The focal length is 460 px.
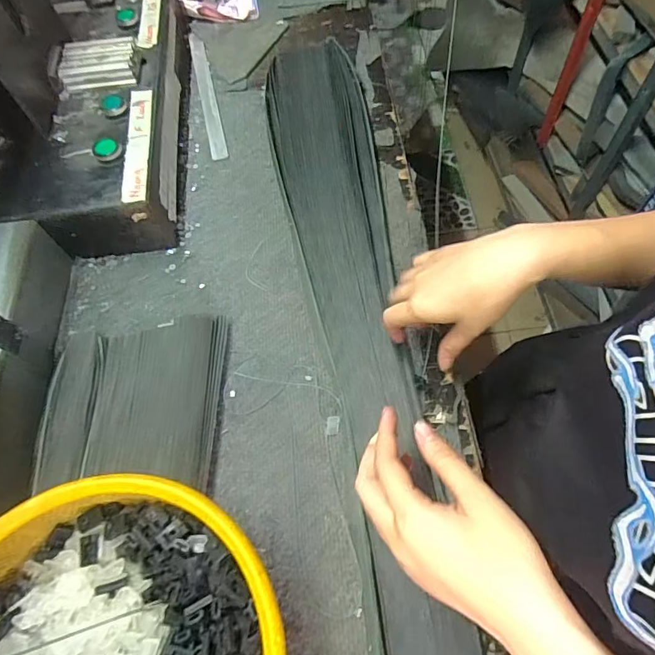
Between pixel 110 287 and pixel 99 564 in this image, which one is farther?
pixel 110 287

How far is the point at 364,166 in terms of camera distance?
56.6 centimetres

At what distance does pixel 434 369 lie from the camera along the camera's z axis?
1.491ft

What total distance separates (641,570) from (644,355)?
0.10m

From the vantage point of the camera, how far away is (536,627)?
9.80 inches

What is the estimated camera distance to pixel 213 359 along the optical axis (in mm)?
469

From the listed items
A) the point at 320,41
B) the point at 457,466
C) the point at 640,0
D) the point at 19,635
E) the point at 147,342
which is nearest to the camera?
the point at 457,466

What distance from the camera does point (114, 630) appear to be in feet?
1.08

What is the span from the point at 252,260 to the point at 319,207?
9.7 cm

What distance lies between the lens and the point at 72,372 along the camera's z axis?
0.46 m

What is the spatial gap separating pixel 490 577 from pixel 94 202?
475 mm

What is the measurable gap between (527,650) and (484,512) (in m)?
0.07

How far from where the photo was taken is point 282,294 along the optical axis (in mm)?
502

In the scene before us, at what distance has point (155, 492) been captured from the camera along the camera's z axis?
0.33m

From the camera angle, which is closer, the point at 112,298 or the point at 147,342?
the point at 147,342

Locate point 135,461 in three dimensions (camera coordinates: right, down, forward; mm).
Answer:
(-163, 114, 409)

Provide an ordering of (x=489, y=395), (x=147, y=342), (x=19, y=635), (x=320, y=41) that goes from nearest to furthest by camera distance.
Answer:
1. (x=19, y=635)
2. (x=147, y=342)
3. (x=489, y=395)
4. (x=320, y=41)

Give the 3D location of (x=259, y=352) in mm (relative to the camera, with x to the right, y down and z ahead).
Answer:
(-69, 25, 472)

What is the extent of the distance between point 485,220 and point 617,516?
1.78m

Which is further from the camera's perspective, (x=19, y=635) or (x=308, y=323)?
(x=308, y=323)

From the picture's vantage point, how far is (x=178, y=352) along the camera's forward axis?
18.21 inches

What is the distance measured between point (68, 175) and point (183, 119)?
0.687 ft

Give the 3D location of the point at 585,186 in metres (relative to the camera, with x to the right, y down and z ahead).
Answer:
(0.620, -0.339, 1.066)
